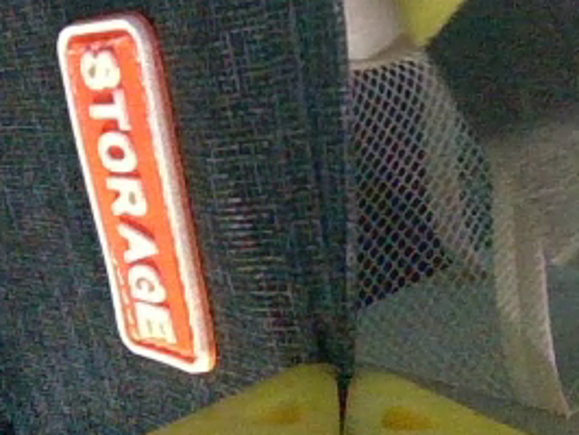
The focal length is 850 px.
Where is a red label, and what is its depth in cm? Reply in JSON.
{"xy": [114, 72], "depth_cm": 10.5}
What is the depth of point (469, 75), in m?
0.10
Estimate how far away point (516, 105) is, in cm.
9.8
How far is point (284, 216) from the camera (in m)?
0.09
